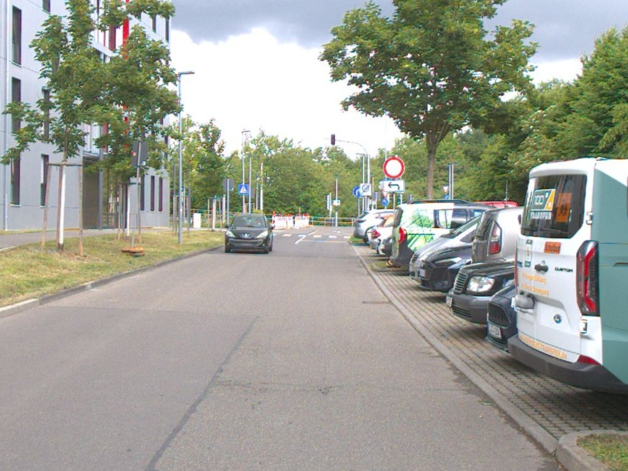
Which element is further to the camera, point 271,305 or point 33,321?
point 271,305

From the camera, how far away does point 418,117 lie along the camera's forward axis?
28.2 meters

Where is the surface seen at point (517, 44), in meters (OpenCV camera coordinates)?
(5.88, -5.25, 28.96)

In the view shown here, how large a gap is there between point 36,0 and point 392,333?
34.1m

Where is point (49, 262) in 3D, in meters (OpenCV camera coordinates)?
(-5.50, 0.53, 20.62)

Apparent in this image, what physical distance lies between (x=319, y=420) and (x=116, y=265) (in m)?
16.1

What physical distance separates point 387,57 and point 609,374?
2148cm

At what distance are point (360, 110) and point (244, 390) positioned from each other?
20.4 metres

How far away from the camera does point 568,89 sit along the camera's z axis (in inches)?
1786

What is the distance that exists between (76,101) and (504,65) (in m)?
12.8

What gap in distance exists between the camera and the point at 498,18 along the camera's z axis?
28.6m

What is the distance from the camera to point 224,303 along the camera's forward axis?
16863 mm

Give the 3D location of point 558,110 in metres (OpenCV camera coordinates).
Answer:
(11.20, -5.46, 45.99)

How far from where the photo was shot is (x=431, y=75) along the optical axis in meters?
26.7

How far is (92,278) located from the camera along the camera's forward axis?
19.4 metres

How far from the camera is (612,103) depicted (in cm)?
3616

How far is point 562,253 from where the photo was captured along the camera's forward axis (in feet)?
25.1

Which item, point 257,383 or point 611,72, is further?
point 611,72

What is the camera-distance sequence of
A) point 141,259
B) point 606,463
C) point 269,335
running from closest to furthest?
point 606,463, point 269,335, point 141,259

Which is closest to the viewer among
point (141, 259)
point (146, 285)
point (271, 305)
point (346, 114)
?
point (271, 305)

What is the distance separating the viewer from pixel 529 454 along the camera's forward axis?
696 centimetres

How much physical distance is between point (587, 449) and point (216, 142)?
5215 centimetres

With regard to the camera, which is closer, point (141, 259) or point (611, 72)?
point (141, 259)
